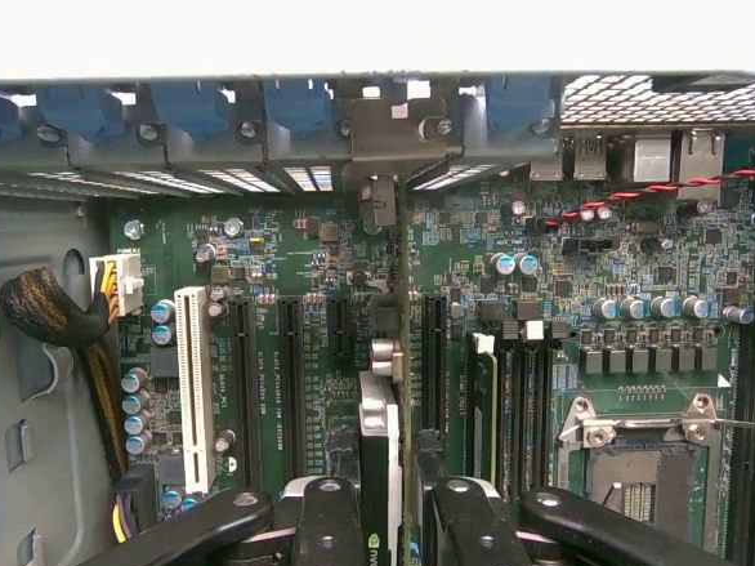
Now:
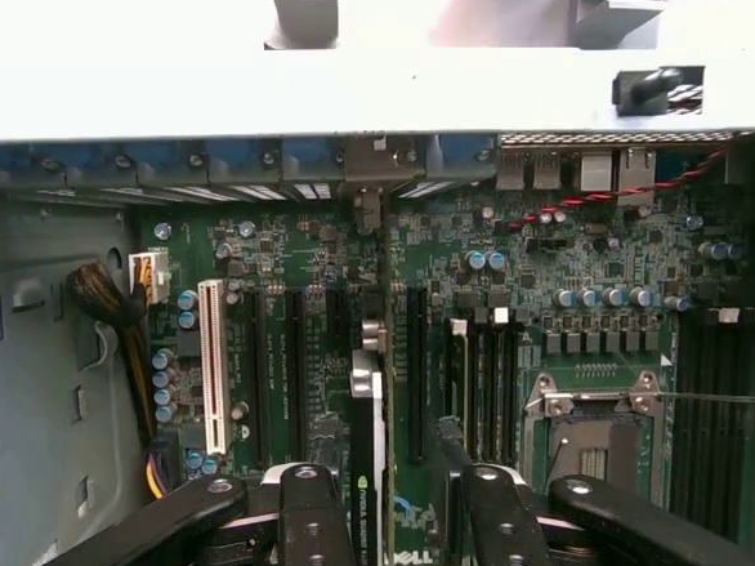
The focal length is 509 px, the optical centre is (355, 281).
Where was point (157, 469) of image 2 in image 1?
[125, 513]
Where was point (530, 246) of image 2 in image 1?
[567, 248]
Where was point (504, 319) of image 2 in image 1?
[538, 334]
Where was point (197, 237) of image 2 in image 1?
[175, 237]
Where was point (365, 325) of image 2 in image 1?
[376, 345]
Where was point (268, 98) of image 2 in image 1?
[234, 17]
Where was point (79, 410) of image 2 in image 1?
[21, 451]
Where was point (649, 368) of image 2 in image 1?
[705, 390]
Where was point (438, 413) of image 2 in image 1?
[457, 443]
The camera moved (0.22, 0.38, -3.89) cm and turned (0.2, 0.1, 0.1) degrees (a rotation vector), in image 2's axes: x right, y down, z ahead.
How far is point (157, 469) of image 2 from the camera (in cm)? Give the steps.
Match in image 1: (125, 513)
Lens distortion: small
Without the rotation = (125, 513) rotated by (-0.2, -0.1, -0.1) degrees = (124, 516)
Shift in y = 516 - 469 = 47 px
Pixels from centre = 516 - 281 = 235 px
Depth = (focal length * move down - pixels from centre * move ahead) / shift = (509 * 0.38 - 235 * (-3.89)) / 47 = (193.42 - (-914.15)) / 47 = 1107.57 / 47 = 23.6 cm
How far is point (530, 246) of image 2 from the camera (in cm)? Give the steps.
Match in image 1: (567, 248)
Lens distortion: small
Without the rotation = (567, 248) rotated by (-0.2, -0.1, -0.1) degrees = (566, 249)
Shift in x = 566 - 530 = 36 px
Pixels from centre = 566 - 355 = 211 px
Depth = (focal length * move right - pixels from centre * move ahead) / shift = (509 * 0.22 - 211 * (-3.89)) / 36 = (111.98 - (-820.79)) / 36 = 932.77 / 36 = 25.9 cm
